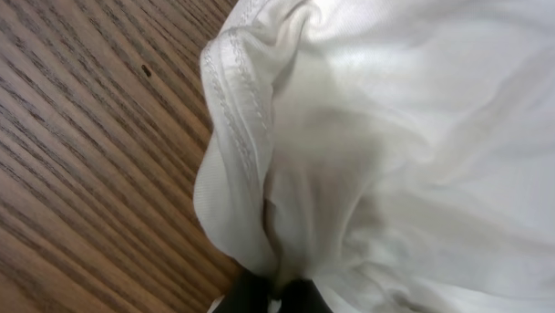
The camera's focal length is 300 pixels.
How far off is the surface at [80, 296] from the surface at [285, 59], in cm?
13 cm
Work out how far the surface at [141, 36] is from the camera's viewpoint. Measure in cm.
10 cm
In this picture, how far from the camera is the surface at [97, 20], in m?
0.10 m
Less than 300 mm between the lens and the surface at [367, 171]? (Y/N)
Y
